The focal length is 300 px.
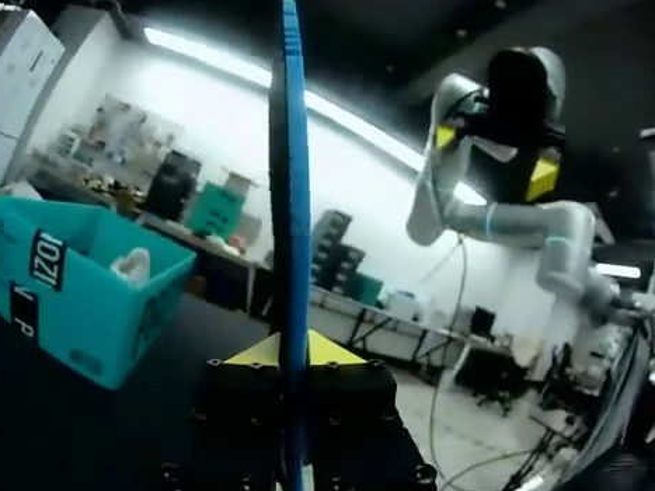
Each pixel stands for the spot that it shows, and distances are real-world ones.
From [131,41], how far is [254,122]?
2092mm

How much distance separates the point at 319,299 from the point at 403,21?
3.041 meters

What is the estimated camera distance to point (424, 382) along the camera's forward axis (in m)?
3.503

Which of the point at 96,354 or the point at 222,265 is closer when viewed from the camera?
the point at 96,354

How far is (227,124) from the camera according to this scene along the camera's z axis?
2933 millimetres

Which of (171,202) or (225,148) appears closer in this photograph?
(171,202)

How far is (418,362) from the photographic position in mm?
3927

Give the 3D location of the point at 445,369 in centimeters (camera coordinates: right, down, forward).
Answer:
(163.5, 170.9, 359.2)

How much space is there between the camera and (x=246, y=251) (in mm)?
3058

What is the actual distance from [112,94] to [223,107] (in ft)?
4.754

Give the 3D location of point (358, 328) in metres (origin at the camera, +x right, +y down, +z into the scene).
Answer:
(0.394, 1.038, 3.580)

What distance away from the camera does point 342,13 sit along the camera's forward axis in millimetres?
2193

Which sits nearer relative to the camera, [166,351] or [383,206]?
[166,351]

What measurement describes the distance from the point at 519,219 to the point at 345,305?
10.112 feet

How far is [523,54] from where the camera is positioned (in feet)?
0.675

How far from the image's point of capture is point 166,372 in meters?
0.392

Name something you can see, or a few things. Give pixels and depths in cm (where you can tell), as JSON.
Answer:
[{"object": "insole", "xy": [292, 229]}, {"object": "shoebox", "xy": [79, 299], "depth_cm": 24.9}]

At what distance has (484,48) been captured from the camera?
171.0 centimetres
